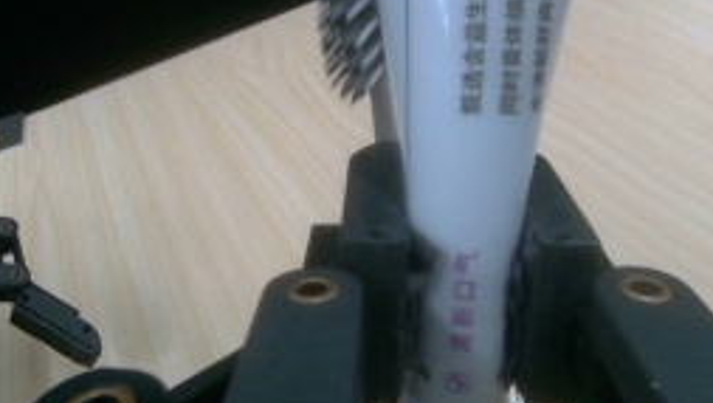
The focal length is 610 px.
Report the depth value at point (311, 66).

around 0.453 metres

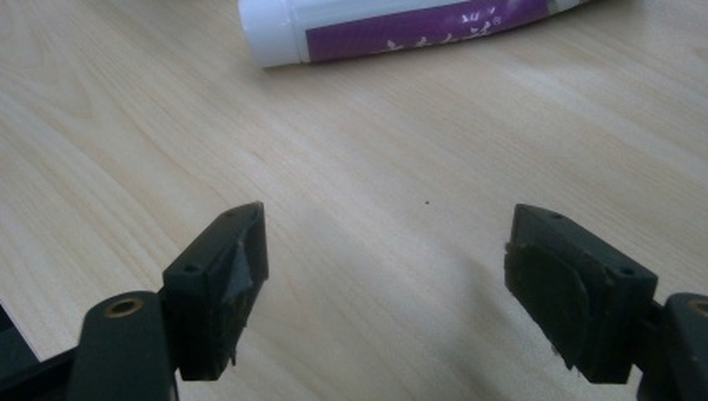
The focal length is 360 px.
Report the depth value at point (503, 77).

around 0.152 metres

